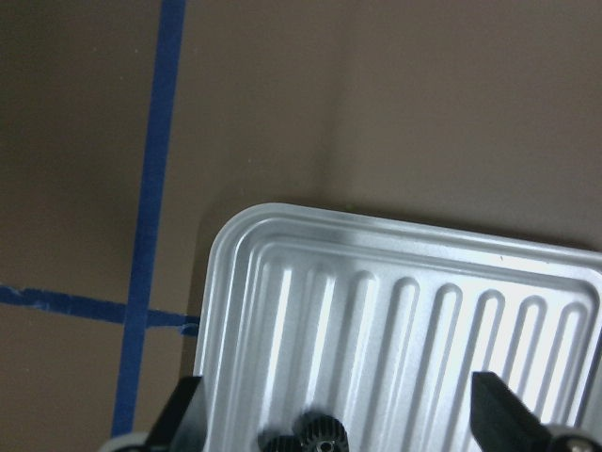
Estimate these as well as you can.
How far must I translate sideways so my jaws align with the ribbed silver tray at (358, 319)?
right 0.014 meters
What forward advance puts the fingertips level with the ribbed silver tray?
0.046 meters
